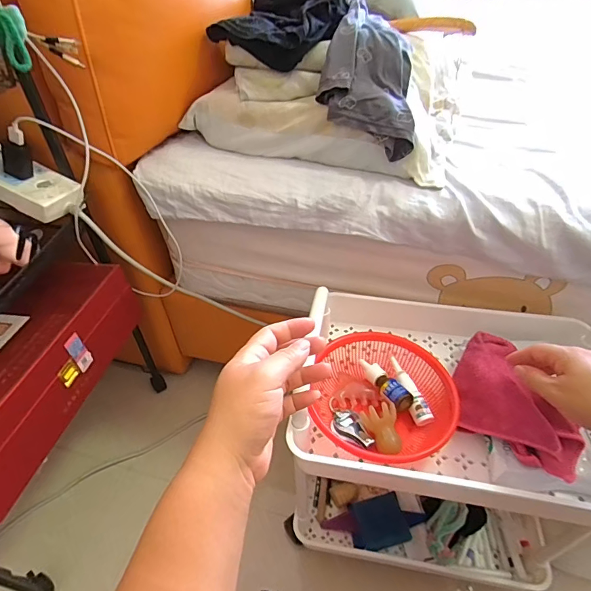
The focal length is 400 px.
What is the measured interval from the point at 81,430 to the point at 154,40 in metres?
0.772

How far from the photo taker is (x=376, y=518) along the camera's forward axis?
0.641 meters

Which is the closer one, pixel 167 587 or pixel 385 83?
pixel 167 587

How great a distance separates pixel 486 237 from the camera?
1.665 ft

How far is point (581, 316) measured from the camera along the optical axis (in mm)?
558

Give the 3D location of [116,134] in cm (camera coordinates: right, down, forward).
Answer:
(-25.3, -22.8, 56.6)

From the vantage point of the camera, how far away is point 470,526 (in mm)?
619

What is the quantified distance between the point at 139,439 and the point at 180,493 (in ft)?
2.275

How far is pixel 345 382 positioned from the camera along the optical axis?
53.5 centimetres

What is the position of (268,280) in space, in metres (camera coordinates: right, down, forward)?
(-0.048, -0.025, 0.695)

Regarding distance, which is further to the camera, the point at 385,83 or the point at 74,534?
the point at 74,534

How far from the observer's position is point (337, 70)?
53.4 centimetres

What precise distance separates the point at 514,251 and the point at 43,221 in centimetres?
60.9

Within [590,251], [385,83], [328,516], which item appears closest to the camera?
[590,251]

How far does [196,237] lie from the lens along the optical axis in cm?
68.4

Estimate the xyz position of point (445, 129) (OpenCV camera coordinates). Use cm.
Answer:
(25.2, -27.8, 66.9)

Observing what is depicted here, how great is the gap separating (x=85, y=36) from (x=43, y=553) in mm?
820

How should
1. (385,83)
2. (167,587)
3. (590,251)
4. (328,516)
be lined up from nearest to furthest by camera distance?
(167,587) < (590,251) < (385,83) < (328,516)

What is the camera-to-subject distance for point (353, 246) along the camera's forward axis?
1.987 feet

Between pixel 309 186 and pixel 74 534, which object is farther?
pixel 74 534

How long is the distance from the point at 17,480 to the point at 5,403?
9.6 cm

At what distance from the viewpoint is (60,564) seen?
699mm

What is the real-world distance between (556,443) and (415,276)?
0.269 meters
